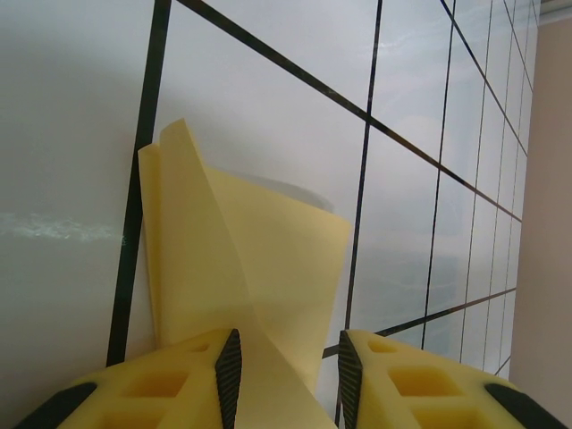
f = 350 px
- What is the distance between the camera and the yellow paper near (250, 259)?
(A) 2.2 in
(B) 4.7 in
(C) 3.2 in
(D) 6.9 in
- B
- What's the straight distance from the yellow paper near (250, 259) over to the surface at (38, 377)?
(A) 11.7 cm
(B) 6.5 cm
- B
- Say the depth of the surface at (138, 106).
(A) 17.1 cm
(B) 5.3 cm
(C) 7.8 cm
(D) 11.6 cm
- C
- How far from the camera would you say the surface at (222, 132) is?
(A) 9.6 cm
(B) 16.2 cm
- A
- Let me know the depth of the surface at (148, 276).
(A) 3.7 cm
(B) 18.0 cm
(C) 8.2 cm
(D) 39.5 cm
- C
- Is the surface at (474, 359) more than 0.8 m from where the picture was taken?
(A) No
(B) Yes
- A
